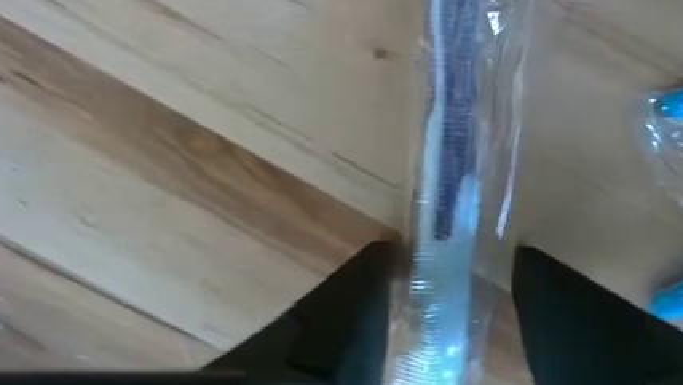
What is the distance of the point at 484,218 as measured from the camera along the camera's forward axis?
9.7 centimetres

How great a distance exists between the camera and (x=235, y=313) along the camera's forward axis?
11.4 cm

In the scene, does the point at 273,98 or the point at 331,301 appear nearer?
the point at 331,301

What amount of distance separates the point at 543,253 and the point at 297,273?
0.163 ft

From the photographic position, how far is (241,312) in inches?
4.46

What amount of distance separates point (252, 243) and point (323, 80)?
0.036 metres

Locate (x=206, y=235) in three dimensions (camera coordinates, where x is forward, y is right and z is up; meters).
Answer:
(0.111, -0.027, -0.009)

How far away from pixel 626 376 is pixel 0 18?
0.413ft

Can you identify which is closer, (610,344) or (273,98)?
(610,344)

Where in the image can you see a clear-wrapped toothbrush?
(454,168)

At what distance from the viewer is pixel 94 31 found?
0.348ft

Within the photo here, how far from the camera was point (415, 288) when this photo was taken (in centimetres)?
10.2

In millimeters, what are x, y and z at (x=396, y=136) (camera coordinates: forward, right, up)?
(98, 11, 11)

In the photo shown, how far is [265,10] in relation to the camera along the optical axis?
99 millimetres

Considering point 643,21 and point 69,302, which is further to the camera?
point 69,302

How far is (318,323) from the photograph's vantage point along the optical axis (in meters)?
0.071

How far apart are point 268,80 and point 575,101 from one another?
0.058m

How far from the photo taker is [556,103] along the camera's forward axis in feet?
0.300
